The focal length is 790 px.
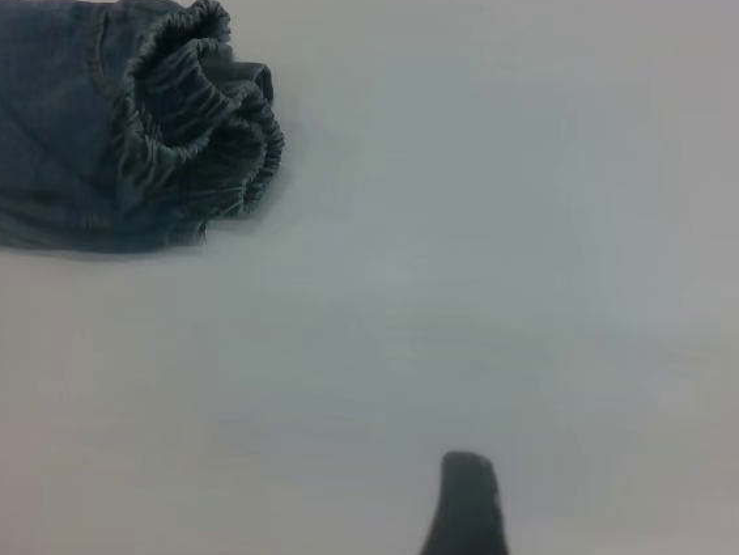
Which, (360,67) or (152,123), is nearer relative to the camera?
(152,123)

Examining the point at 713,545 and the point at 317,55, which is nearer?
the point at 713,545

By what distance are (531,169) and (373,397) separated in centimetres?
19.7

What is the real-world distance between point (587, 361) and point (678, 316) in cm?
6.5

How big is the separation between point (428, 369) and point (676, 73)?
0.305m

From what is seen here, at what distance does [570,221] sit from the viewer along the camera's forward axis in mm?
507

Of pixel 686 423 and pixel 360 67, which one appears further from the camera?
pixel 360 67

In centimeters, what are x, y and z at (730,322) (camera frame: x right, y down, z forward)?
(21.1, 2.7, 46.7)

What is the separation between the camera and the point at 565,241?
1.634 ft

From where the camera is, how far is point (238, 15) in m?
0.619

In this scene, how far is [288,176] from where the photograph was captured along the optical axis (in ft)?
1.726

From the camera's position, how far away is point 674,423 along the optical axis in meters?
0.433

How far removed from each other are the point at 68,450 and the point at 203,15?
0.245m

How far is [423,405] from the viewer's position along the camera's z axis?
43.7 centimetres

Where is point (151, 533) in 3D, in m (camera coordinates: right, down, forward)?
(-0.109, 0.129, 0.401)

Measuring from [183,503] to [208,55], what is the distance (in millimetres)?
242

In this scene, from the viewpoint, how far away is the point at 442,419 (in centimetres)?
43.3

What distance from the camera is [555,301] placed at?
0.474 metres

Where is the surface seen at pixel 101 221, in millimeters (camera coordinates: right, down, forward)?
(-159, -33, 478)

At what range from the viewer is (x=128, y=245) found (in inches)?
19.17

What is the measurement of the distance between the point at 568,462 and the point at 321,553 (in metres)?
0.137
